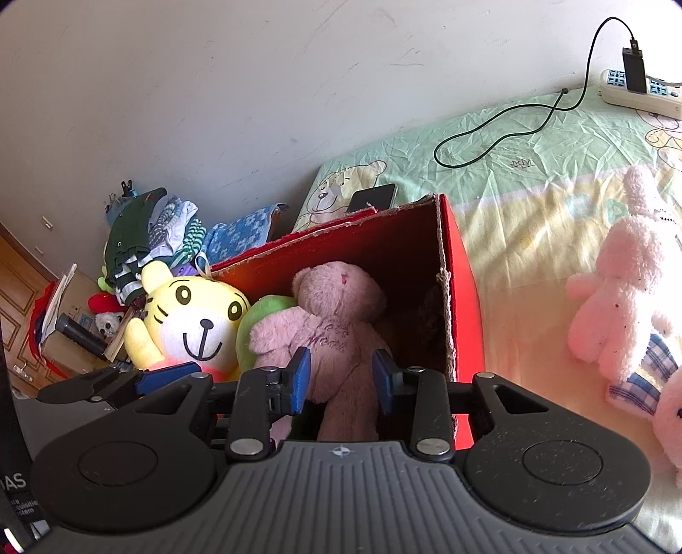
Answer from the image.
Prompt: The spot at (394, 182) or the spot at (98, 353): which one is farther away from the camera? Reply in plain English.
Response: The farther one is the spot at (98, 353).

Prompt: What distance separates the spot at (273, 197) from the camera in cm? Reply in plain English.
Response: The depth is 76.6 cm.

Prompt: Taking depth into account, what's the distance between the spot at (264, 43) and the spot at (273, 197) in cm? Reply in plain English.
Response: It comes to 38.8 cm.

